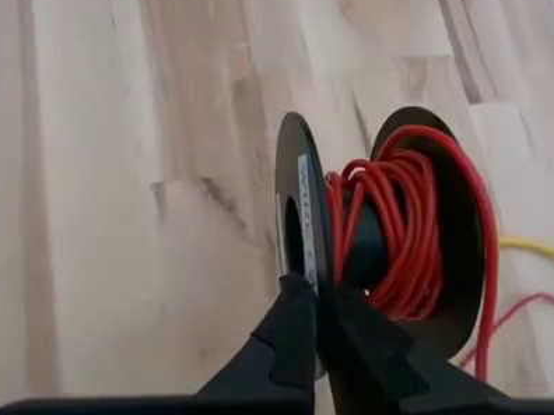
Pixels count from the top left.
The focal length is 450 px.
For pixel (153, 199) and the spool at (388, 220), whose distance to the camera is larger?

Pixel (153, 199) is the farther one.

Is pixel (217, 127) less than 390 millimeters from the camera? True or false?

True

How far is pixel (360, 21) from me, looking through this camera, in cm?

Pixel (360, 21) sits about 25.7 centimeters away.

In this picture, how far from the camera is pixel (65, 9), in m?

0.220 meters from the camera.

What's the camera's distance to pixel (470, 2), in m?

Close to 0.281 meters.

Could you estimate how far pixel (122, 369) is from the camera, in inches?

Maybe 7.1 inches.

